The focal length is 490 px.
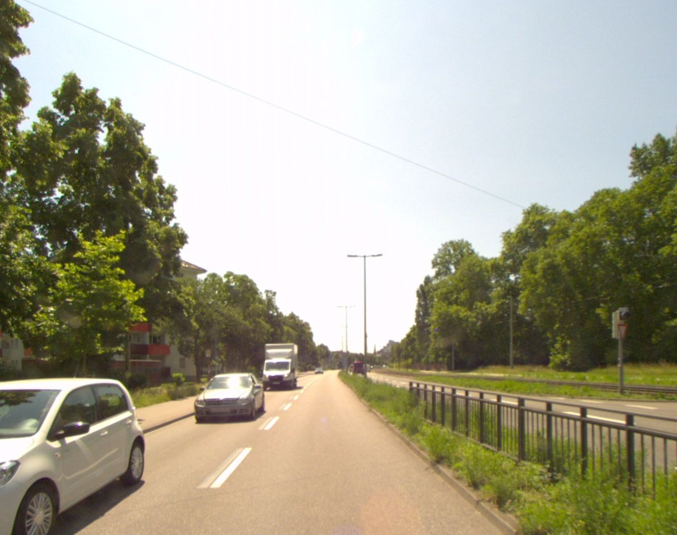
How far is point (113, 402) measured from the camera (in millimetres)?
6089

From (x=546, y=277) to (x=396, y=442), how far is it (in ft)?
174

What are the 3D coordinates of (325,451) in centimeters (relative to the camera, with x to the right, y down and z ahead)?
(-29, 356, 899)

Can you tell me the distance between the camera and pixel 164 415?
16.0m

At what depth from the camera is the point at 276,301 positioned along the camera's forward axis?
2960 inches

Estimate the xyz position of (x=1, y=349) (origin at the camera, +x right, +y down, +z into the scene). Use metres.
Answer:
(-43.77, 10.38, 59.96)

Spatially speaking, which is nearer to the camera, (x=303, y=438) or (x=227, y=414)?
(x=303, y=438)

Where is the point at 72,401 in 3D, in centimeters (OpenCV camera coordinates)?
(-296, 146, 506)

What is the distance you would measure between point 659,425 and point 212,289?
43.3 metres

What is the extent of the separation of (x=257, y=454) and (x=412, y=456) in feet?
9.90

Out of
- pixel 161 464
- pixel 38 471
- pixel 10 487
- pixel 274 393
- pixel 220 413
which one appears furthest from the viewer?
pixel 274 393

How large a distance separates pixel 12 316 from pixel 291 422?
1013cm

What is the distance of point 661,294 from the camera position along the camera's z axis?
50768 mm

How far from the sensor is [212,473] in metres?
7.22

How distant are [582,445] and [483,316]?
247 feet

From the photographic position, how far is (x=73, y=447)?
464 centimetres

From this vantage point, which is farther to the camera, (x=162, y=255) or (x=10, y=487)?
(x=162, y=255)

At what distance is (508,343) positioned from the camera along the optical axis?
7405 cm

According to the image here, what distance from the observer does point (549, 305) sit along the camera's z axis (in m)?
57.8

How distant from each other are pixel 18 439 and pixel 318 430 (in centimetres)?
766

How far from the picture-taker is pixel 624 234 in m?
62.2

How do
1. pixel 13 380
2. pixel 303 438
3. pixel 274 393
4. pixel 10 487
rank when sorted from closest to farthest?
pixel 10 487, pixel 303 438, pixel 13 380, pixel 274 393

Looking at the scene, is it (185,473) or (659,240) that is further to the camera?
(659,240)
